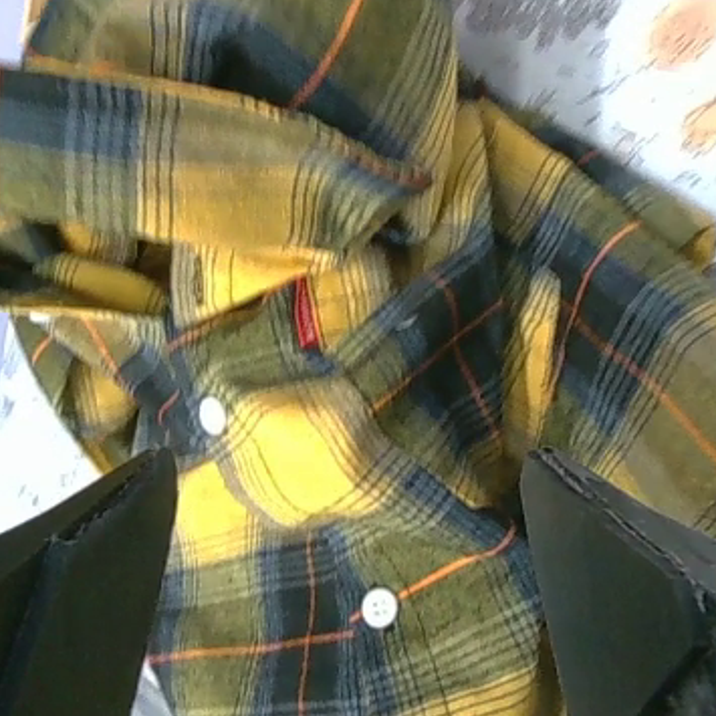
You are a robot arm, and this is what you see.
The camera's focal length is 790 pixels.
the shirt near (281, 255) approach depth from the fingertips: 3.6 inches
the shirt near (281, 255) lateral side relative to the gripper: Left
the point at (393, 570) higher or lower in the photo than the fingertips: Lower
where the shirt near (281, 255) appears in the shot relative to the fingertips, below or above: Above
